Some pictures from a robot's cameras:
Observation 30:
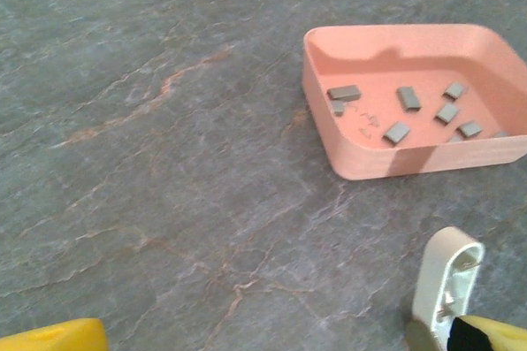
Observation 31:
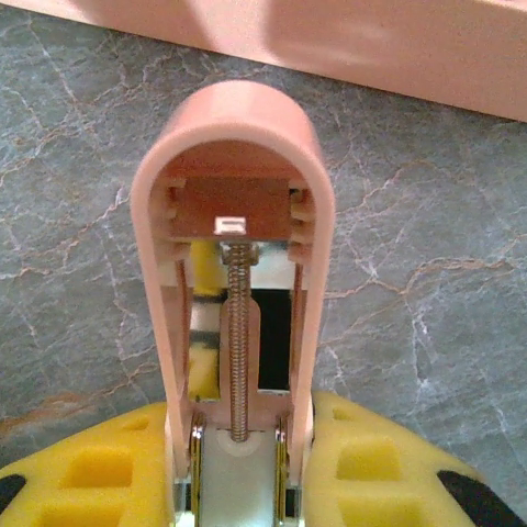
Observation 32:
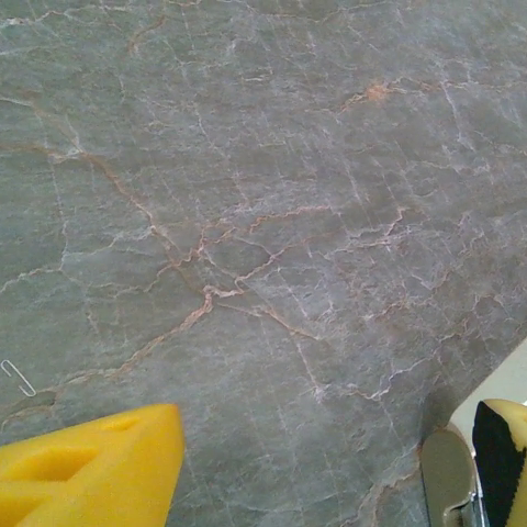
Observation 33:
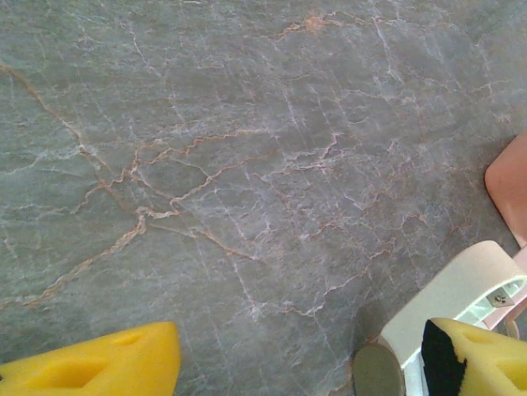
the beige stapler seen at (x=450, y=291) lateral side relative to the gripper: right
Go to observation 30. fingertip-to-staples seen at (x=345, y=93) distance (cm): 24.9
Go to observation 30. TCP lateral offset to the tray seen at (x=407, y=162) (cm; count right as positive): +9.3
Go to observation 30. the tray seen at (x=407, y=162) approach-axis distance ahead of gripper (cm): 16.4
